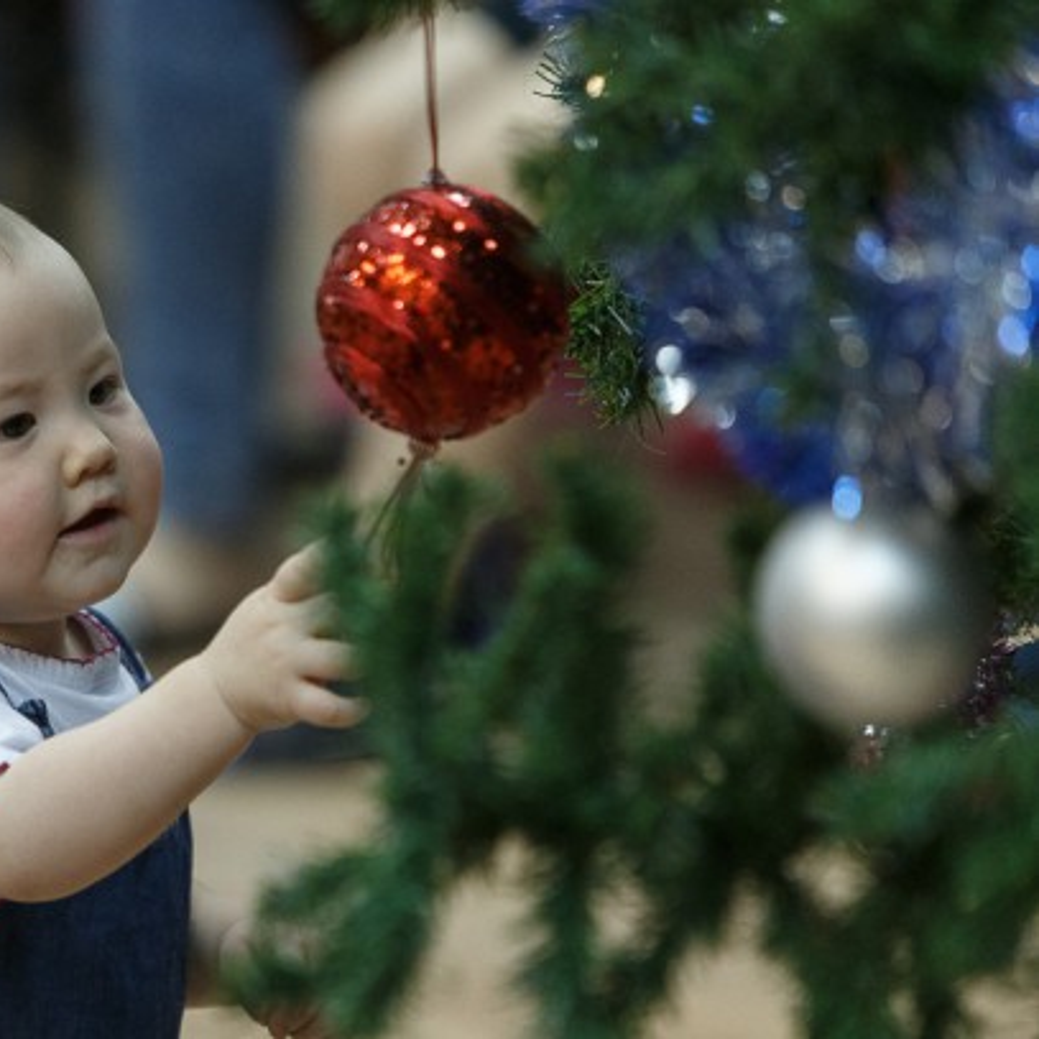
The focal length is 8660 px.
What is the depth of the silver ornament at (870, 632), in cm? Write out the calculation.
Opposite edges: (753, 620), (985, 620)
Real span ≈ 6.9 cm
Span in pixels = 985 - 753 = 232 px
Depth = focal length * real span / span in pixels = 8660 * 6.9 / 232 = 257.6 cm
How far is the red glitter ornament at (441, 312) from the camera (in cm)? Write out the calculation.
Opposite edges: (438, 181), (438, 443)
Real span ≈ 8.4 cm
Span in pixels = 443 - 181 = 262 px
Depth = focal length * real span / span in pixels = 8660 * 8.4 / 262 = 277.6 cm
